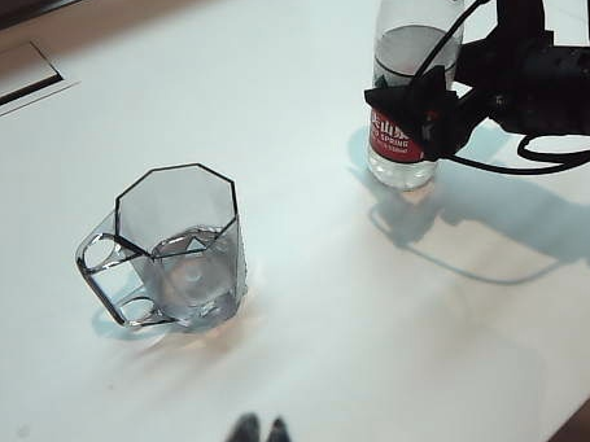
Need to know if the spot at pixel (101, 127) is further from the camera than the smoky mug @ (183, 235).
yes

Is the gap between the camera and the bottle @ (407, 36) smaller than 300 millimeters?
no

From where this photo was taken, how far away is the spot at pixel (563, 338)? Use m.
0.421 meters

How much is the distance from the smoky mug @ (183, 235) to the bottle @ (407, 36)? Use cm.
22.0 centimeters

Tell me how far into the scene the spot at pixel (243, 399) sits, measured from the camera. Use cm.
40.7 centimeters

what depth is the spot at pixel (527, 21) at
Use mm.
380 millimeters

